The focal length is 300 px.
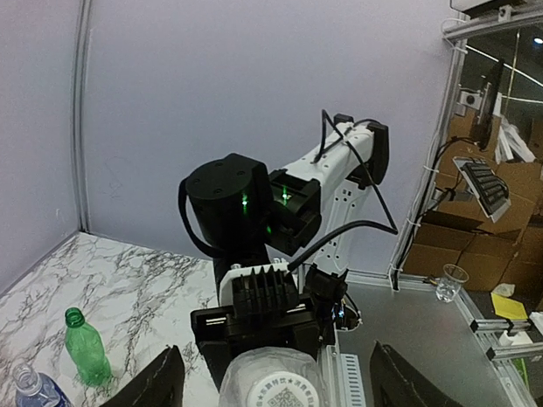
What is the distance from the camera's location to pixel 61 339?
44.4 centimetres

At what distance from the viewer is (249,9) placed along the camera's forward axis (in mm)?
616

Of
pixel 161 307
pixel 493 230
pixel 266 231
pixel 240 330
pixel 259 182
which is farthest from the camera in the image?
pixel 493 230

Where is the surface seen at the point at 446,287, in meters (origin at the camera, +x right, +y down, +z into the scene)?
(0.536, 0.256, 0.771)

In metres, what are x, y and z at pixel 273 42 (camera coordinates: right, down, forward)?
(0.003, -0.390, 0.644)

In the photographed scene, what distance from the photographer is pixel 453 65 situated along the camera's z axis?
598mm

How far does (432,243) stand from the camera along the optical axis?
6.581ft

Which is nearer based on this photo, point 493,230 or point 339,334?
point 339,334

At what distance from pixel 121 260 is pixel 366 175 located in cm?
65.5

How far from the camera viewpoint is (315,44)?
0.636 m

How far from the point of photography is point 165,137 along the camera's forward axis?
0.756m

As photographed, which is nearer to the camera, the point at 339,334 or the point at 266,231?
the point at 266,231

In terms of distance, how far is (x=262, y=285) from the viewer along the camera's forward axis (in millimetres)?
165

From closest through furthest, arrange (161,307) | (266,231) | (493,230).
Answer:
1. (266,231)
2. (161,307)
3. (493,230)

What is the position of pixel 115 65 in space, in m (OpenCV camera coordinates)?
(-0.435, -0.387, 0.688)

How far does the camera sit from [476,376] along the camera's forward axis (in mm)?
482

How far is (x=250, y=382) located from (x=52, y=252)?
33.35 inches

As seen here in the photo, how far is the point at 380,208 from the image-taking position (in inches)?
30.27

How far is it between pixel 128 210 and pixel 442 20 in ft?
3.436

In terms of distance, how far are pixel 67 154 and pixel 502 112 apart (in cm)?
273.3

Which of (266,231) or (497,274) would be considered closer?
(266,231)

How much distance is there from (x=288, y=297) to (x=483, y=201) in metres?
0.655

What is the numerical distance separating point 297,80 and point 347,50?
0.146 meters
